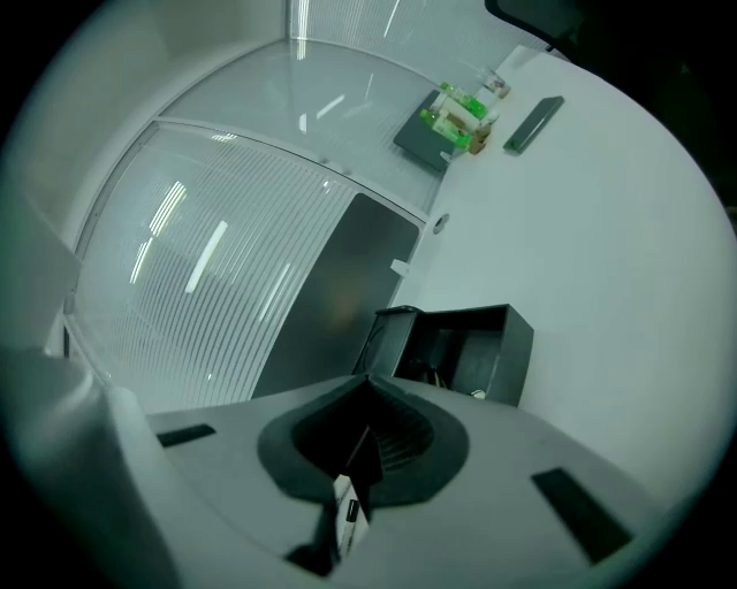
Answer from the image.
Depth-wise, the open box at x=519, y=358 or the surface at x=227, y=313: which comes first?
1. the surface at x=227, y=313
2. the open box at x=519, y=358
2. the open box at x=519, y=358
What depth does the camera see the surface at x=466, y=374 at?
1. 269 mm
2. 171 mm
2. 171 mm
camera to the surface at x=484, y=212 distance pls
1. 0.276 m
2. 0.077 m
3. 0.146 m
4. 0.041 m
1. 0.276 m
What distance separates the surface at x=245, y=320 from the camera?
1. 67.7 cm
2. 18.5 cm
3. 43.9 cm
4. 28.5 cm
3. 43.9 cm
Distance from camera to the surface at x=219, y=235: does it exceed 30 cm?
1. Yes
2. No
1. Yes
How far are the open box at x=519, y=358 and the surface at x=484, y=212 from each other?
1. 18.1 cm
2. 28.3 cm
2. 28.3 cm
